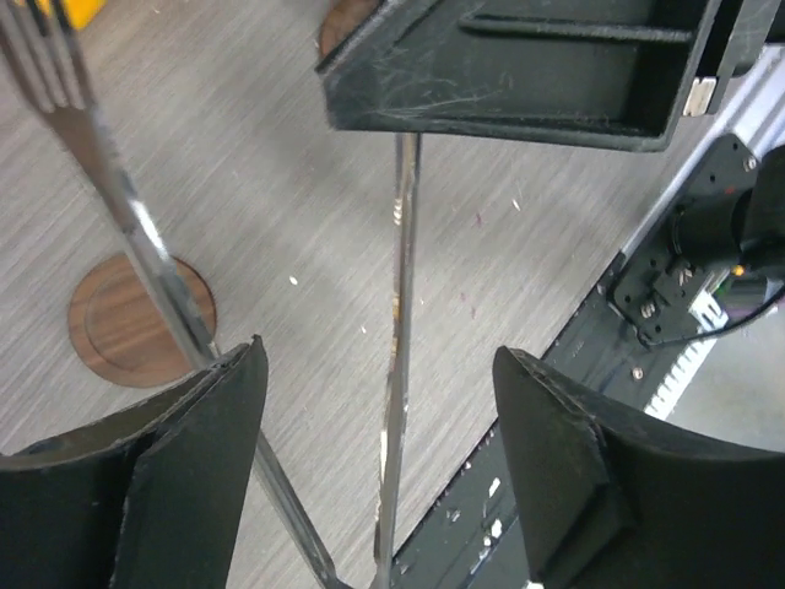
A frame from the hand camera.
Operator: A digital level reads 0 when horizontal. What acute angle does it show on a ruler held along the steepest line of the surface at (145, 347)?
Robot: 1°
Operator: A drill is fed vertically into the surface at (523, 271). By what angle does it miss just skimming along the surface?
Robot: 90°
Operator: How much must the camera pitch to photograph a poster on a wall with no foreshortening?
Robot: 76°
